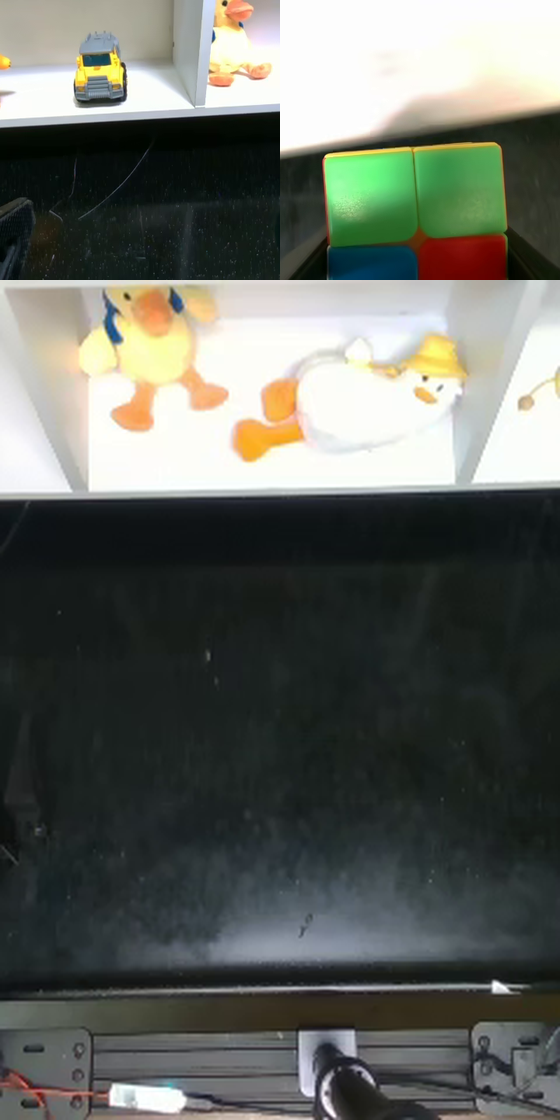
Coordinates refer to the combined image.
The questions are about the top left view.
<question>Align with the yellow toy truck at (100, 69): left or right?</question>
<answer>left</answer>
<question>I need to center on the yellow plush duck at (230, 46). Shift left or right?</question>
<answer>right</answer>
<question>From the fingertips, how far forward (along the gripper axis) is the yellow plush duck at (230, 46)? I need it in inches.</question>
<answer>12 in</answer>
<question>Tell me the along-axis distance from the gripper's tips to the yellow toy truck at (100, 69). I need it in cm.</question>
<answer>22 cm</answer>
